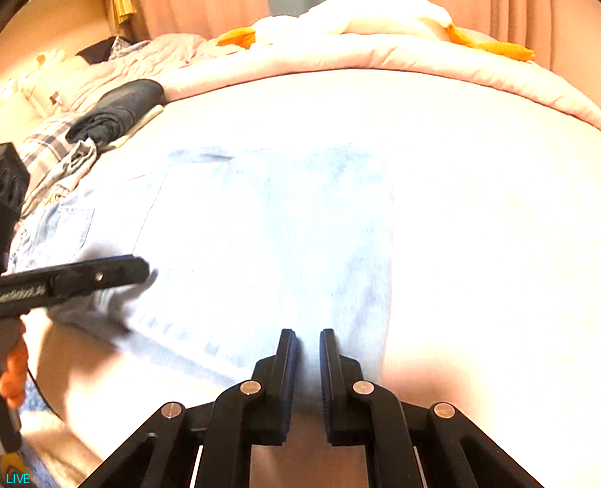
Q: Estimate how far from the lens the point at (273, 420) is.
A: Maybe 6.1cm.
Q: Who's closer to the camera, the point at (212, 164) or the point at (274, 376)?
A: It looks like the point at (274, 376) is nearer.
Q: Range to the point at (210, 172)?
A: Estimated at 21.8cm.
